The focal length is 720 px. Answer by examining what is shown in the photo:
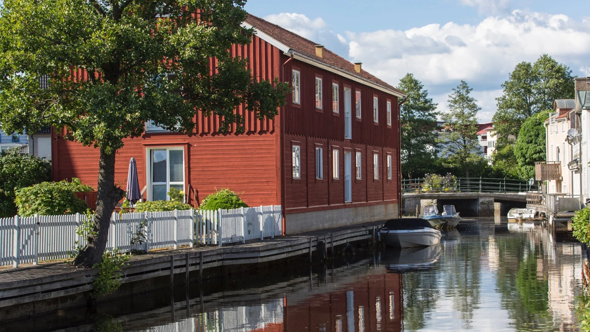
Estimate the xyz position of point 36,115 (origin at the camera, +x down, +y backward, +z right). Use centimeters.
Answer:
(-107, -1532, -552)

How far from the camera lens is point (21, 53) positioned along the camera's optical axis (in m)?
14.7

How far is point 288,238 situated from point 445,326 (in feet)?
35.6

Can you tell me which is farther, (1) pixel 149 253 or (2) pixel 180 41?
(1) pixel 149 253

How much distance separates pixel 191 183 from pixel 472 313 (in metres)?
14.0

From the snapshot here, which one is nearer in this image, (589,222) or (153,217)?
(153,217)

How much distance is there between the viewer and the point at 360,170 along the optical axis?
113 feet

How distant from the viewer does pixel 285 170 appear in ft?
85.0

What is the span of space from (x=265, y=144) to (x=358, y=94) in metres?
9.83

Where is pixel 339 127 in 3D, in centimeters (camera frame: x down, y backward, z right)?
(-172, -3164, 195)

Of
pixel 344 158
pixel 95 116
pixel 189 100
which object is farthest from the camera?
pixel 344 158

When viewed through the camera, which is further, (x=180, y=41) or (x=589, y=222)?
(x=589, y=222)

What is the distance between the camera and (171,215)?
20.1m

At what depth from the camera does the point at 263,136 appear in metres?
25.8

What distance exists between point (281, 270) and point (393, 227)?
8986mm

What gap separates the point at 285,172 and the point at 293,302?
31.7 feet

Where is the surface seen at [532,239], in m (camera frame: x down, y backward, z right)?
(3.67, -36.03, 11.91)

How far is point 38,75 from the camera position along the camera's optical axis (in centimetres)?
1517

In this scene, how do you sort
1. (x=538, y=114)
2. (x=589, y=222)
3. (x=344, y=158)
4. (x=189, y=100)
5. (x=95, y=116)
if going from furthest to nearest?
(x=538, y=114) > (x=344, y=158) > (x=589, y=222) > (x=189, y=100) > (x=95, y=116)

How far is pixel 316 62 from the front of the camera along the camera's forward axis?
1115 inches

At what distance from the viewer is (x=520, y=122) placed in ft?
246

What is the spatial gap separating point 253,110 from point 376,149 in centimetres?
1845

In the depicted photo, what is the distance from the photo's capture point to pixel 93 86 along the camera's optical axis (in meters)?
15.2
